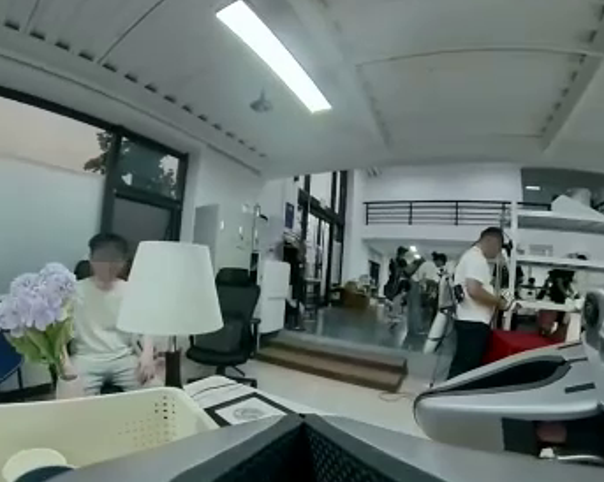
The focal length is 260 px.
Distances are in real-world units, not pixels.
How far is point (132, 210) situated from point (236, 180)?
4.796 ft

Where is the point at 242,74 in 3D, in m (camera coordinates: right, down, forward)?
(-0.544, -1.574, 2.336)

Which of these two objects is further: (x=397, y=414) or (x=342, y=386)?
(x=342, y=386)

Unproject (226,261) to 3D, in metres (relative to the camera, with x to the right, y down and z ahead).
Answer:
(-0.837, 0.212, 2.875)

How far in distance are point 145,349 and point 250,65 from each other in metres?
2.40

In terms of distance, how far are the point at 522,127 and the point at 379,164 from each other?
1.77m

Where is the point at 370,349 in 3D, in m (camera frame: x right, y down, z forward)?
(0.886, 1.362, 3.136)

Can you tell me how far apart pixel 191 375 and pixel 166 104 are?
2815 millimetres

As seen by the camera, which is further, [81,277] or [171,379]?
[81,277]

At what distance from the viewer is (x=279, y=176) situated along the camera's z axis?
4070 millimetres

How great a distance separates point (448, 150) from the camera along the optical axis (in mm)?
3002

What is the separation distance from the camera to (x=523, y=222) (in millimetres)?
2292

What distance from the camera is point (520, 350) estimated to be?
133.3 centimetres

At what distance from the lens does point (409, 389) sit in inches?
92.96

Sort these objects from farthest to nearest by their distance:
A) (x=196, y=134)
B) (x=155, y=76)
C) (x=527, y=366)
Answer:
(x=196, y=134)
(x=155, y=76)
(x=527, y=366)

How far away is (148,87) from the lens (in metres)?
2.38

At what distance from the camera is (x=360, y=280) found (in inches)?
221.64

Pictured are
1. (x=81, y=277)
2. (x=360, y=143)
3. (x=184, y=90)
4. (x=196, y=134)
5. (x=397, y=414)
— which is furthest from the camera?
(x=360, y=143)

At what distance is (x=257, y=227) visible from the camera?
338.8cm

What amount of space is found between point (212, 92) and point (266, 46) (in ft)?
4.18

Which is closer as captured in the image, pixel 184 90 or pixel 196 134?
pixel 184 90

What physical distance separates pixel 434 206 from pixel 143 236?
509.3 cm

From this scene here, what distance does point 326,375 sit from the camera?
104.89 inches
